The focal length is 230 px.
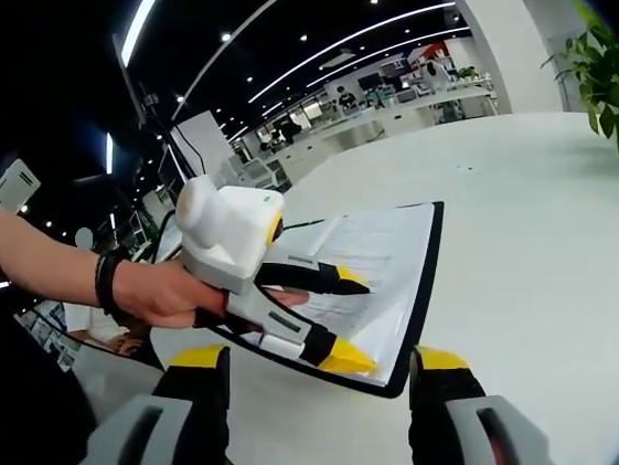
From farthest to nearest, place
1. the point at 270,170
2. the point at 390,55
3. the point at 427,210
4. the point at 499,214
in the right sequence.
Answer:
the point at 390,55 → the point at 270,170 → the point at 427,210 → the point at 499,214

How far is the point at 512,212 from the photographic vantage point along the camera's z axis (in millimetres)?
239

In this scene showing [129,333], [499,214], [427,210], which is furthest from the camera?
[129,333]

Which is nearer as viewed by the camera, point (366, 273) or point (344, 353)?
point (344, 353)

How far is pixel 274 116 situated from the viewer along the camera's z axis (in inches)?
204.78

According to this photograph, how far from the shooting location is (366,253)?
12.84 inches

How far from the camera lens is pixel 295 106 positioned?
17.021 feet

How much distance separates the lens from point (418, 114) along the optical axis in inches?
76.41

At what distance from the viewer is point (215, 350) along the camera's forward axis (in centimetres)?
8.0

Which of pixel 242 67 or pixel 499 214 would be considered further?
pixel 242 67

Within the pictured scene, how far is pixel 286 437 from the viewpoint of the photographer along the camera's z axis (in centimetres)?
15.2

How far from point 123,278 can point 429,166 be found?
2.022ft

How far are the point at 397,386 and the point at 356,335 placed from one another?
6.8 centimetres

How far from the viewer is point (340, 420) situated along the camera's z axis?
0.495 ft

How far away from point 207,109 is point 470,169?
552.9 cm

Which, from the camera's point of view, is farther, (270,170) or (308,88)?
(308,88)

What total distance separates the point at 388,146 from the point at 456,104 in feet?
13.28

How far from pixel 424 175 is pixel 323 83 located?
5844mm

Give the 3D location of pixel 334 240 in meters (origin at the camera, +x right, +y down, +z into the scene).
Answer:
(0.044, 0.013, 0.403)

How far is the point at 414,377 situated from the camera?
0.216ft

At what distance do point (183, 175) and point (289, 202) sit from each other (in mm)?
366

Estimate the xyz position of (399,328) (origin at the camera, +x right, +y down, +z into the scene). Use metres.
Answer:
(0.086, 0.091, 0.197)

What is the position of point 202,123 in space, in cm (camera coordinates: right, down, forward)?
(-228.3, -237.2, 424.0)
